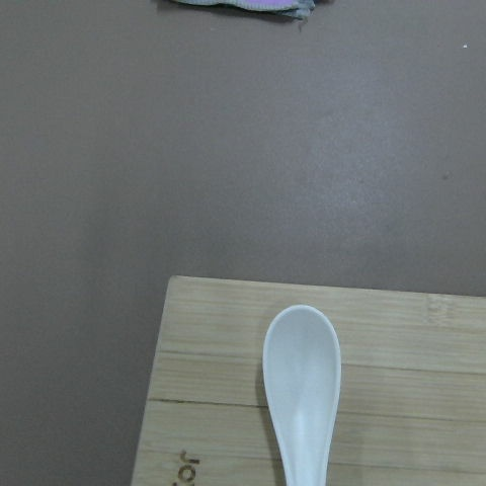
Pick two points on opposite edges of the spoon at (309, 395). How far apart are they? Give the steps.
True size ~ 3.3 cm
Opposite edges: (266, 395), (338, 395)
Size in pixels = 338 - 266 = 72 px
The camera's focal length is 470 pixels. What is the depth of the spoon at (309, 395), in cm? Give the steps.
Distance from the camera = focal length * true size / size in pixels = 470 * 3.3 / 72 = 21.5 cm
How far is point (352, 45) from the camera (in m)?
0.351
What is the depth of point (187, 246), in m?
0.272
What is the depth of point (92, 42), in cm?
33.9
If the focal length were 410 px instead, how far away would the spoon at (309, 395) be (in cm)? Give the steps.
Distance from the camera = focal length * true size / size in pixels = 410 * 3.3 / 72 = 18.8 cm
